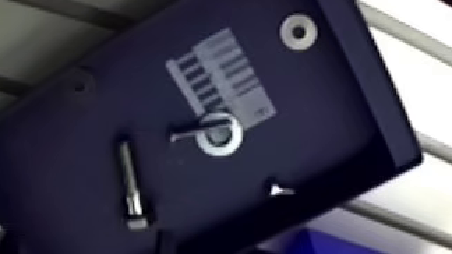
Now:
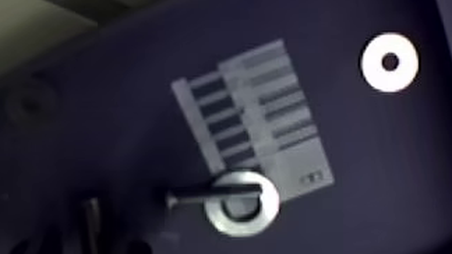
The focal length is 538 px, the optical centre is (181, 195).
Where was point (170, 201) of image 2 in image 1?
[173, 137]
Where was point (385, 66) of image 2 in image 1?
[296, 34]
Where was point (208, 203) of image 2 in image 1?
[197, 135]
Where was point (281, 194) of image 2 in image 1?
[243, 125]
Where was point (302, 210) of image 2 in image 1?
[259, 133]
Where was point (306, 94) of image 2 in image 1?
[248, 59]
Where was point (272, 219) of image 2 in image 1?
[240, 142]
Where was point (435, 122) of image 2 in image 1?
[337, 65]
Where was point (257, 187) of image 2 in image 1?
[227, 121]
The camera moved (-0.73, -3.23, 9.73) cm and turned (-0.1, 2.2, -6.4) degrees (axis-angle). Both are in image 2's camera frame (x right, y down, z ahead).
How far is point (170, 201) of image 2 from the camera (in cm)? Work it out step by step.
In image 1: (173, 137)
Lens distortion: small
Without the rotation = (173, 137) rotated by (0.1, -2.2, 6.4) degrees = (159, 134)
Shift in y = 134 − 201 = -67 px
Pixels from centre = 134 − 195 = -61 px
Depth = (focal length × move down − pixels from centre × move ahead) ÷ shift = (538 × (-3.23) − (-61) × 9.73) ÷ (-67) = (-1737.74 − (-593.53)) ÷ (-67) = -1144.21 ÷ (-67) = 17.1 cm
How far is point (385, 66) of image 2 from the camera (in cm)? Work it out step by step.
In image 1: (296, 34)
Lens distortion: too large to triangulate
Depth by eye ≈ 15.0 cm
